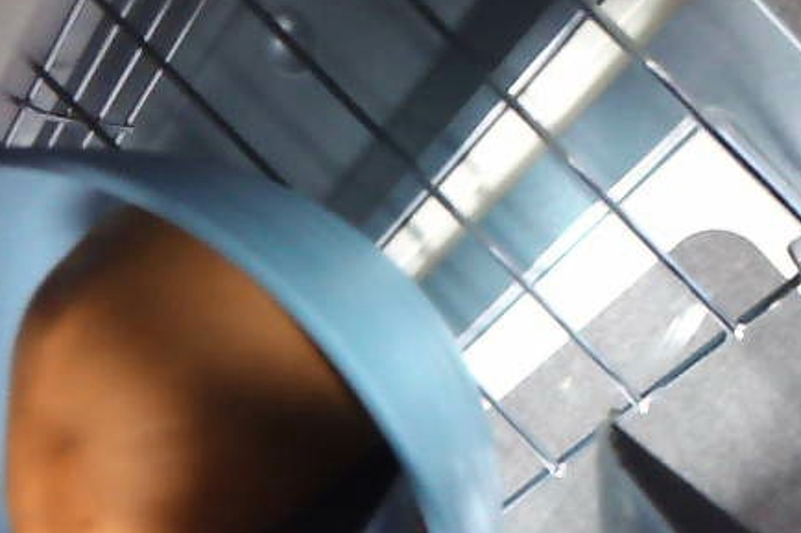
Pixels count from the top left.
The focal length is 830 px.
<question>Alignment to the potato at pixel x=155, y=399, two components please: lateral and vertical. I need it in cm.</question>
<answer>Left by 4.7cm, then up by 1.9cm</answer>
